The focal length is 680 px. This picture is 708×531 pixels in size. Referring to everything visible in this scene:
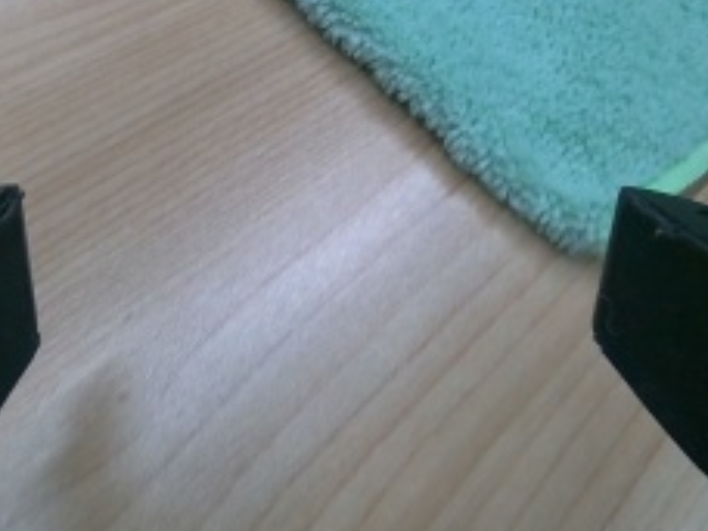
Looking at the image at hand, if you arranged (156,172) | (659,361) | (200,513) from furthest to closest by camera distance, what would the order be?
(156,172), (200,513), (659,361)

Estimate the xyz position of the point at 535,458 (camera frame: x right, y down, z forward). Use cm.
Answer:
(3.4, 3.6, 13.5)

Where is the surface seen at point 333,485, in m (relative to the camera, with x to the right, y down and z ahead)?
(-0.004, 0.040, 0.125)

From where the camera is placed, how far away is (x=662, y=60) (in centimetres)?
17.7

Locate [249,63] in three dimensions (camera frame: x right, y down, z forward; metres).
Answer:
(-0.026, -0.050, 0.163)

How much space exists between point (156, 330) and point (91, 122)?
0.053 m

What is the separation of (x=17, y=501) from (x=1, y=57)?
0.102m

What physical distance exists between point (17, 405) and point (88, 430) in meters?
0.014

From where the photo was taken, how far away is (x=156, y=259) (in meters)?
0.137

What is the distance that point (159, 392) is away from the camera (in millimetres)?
126

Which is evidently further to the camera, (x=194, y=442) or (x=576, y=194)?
(x=576, y=194)

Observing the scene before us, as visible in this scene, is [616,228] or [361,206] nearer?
[616,228]

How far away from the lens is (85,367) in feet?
0.411

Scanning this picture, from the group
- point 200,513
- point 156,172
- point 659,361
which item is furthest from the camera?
point 156,172

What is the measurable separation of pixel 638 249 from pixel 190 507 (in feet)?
0.276

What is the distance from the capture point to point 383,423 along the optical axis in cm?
13.2

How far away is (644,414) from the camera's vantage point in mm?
142

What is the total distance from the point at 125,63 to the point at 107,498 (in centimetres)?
9.9

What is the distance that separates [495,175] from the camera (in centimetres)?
15.6

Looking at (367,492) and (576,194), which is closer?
(367,492)

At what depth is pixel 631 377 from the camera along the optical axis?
98mm

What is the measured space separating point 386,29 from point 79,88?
2.97 inches

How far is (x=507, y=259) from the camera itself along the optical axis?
152 millimetres
